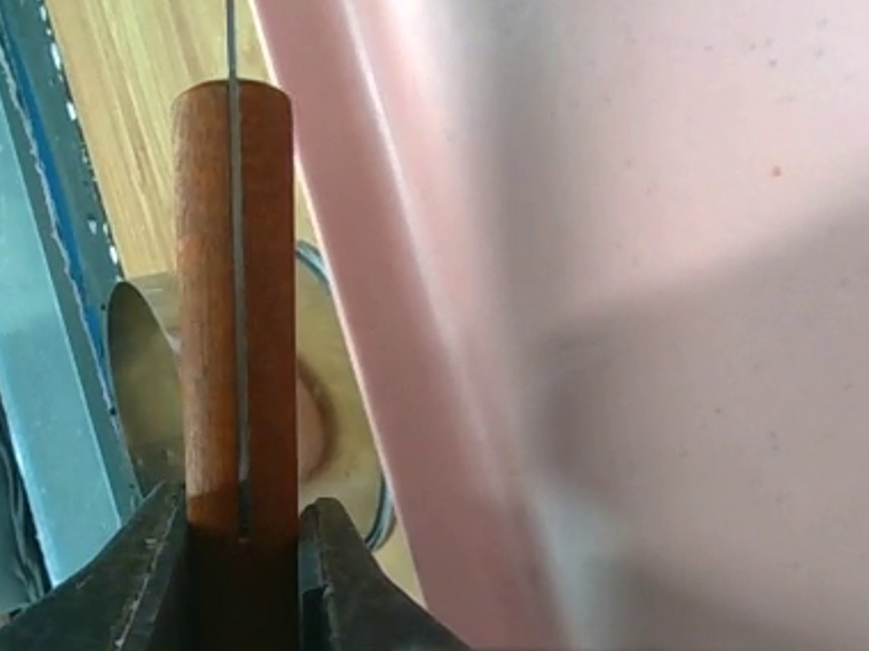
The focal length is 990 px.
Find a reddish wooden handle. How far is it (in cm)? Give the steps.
Pixel: (241, 553)
Opposite edges: (189, 497), (297, 494)
Size in pixels = √((297 − 189)² + (497 − 494)²) = 108 px
Actual size ≈ 1.3 cm
Depth = focal length × actual size ÷ size in pixels = 990 × 1.3 ÷ 108 = 11.9 cm
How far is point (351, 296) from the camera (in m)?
0.15
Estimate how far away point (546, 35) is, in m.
0.12
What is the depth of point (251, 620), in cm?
9.6
